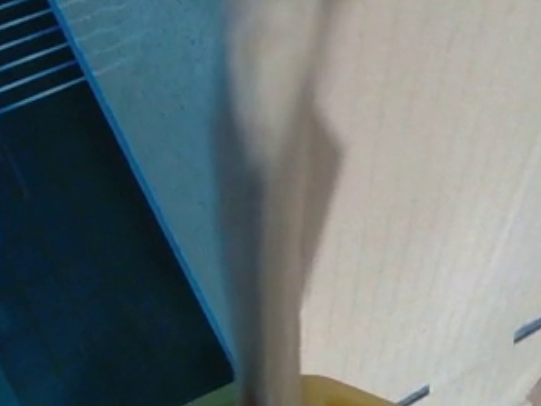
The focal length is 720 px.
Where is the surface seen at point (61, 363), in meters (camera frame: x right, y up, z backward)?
(-0.182, -0.138, -0.635)

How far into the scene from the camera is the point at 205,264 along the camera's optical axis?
0.557 metres

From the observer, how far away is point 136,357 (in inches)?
25.81

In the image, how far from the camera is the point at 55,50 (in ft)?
2.198

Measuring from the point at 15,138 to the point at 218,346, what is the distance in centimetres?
26.7

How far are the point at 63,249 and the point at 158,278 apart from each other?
90 millimetres

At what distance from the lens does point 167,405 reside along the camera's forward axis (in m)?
0.659

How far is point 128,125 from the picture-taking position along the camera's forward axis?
0.574 meters

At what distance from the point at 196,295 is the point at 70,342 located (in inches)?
4.70

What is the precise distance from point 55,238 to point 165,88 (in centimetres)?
25.7

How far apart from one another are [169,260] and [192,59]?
32.7 cm

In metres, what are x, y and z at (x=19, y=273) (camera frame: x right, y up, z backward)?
(-0.220, -0.061, -0.633)

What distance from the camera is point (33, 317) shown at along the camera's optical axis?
0.632 m

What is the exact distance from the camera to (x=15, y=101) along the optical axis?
2.135ft

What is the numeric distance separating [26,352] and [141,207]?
160mm

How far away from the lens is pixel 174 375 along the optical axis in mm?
665

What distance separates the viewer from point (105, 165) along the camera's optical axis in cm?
67.1

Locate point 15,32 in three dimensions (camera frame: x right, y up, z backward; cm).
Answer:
(-23.8, 16.0, -65.9)
